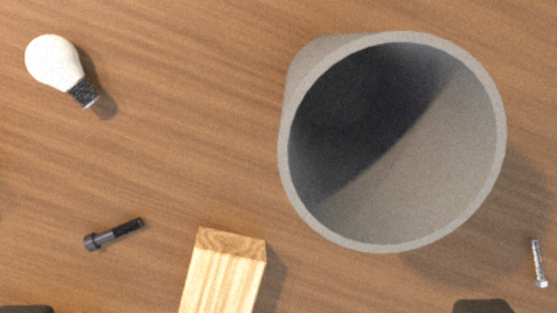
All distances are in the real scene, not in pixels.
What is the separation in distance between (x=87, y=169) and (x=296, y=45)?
12.4 cm

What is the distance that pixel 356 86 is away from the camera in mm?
257

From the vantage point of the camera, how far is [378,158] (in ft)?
0.724

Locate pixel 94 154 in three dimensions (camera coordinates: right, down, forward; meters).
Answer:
(-0.094, -0.001, 0.264)

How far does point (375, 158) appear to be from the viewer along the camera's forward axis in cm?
22.2

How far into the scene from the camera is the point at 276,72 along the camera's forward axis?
0.841 ft

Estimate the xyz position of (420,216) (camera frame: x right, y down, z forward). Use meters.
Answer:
(0.048, 0.020, 0.175)

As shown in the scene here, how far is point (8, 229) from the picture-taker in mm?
274

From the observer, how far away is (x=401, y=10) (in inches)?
9.87

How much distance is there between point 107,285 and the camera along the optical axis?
0.944ft

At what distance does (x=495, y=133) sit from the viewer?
0.157m

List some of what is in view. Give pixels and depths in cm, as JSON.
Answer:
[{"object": "bulb", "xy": [60, 68], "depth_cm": 23.0}, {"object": "block", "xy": [221, 284], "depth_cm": 26.2}, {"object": "bolt", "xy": [112, 233], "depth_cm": 27.0}, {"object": "cup", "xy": [388, 138], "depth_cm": 22.8}]
